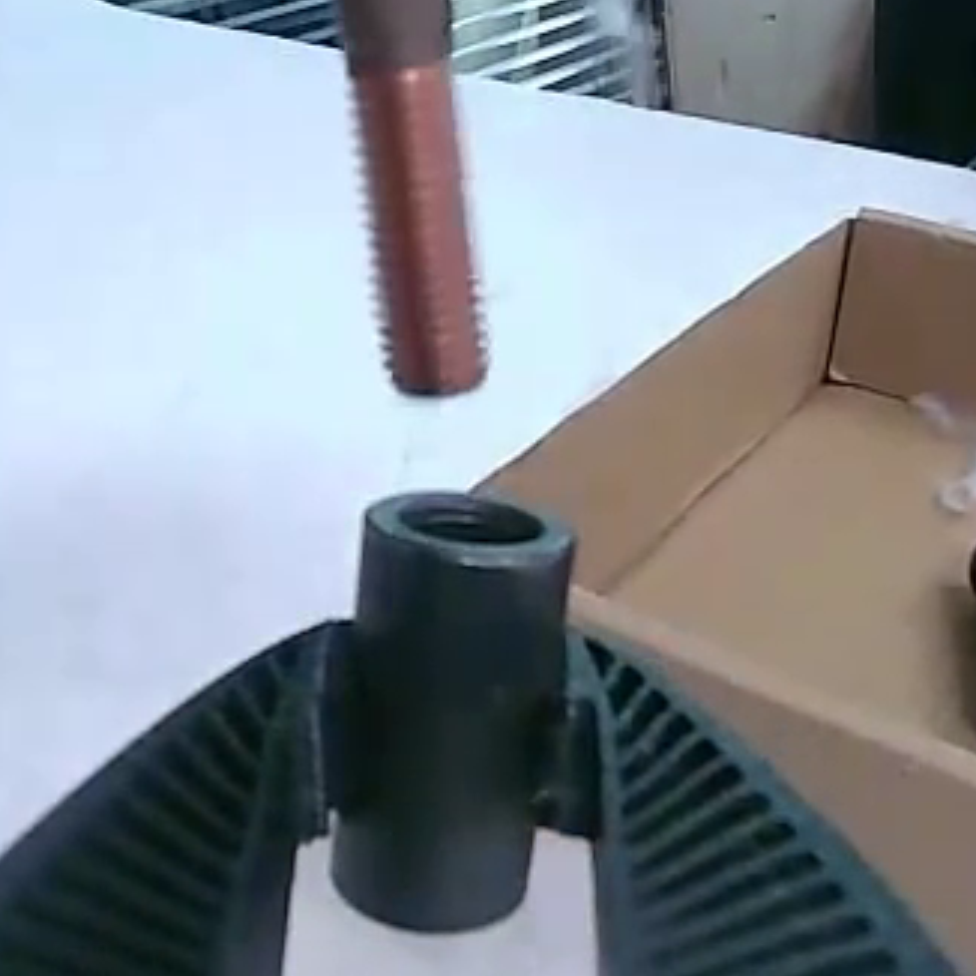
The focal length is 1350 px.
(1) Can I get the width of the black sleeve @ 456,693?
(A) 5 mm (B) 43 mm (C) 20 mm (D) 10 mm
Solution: C
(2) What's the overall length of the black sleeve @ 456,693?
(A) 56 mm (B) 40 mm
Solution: B
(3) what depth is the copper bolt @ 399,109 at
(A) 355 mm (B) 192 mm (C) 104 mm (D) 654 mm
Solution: C
